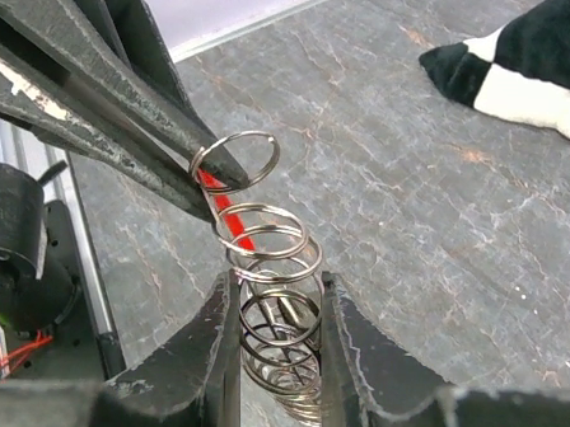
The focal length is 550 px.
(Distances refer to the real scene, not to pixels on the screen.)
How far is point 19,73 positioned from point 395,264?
0.35 metres

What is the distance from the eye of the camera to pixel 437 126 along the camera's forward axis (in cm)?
49.9

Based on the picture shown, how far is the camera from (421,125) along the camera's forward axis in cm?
50.2

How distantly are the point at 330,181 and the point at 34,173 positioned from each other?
290 millimetres

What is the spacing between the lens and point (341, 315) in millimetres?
109

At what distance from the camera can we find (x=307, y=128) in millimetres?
521

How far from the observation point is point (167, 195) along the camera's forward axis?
0.13 metres

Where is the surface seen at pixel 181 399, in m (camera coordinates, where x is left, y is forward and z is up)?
(0.013, 0.070, -0.024)

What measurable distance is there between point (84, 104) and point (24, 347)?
0.36 m

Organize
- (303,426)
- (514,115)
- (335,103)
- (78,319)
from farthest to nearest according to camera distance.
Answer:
(335,103) > (514,115) > (78,319) > (303,426)

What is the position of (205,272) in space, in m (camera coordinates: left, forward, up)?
(0.065, 0.452, -0.049)

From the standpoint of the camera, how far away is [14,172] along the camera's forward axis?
36.6 cm

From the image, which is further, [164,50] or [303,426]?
[303,426]

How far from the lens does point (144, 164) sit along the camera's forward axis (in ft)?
0.42

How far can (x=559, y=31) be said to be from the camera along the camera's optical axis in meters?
0.42

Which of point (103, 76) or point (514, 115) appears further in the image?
point (514, 115)

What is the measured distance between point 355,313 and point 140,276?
0.37 meters

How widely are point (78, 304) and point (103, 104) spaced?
0.35 m

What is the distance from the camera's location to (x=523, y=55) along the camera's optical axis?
1.485 feet

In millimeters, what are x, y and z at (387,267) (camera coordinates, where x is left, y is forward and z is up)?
(-80, 430, -43)

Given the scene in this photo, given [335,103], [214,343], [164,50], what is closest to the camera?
[214,343]

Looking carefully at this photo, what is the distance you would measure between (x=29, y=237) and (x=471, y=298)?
31.1 centimetres

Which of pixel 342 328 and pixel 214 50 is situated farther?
pixel 214 50
